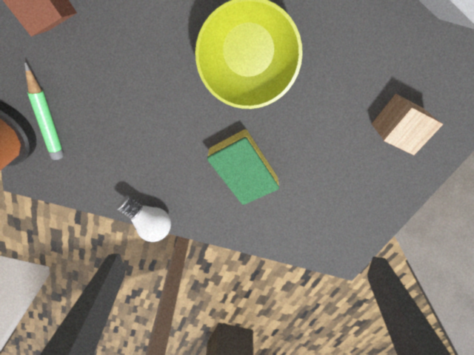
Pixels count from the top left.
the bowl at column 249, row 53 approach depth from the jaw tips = 0.27 m
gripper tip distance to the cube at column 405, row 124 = 0.30 m
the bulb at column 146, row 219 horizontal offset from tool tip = 0.14 m to the left
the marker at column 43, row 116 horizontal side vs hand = left
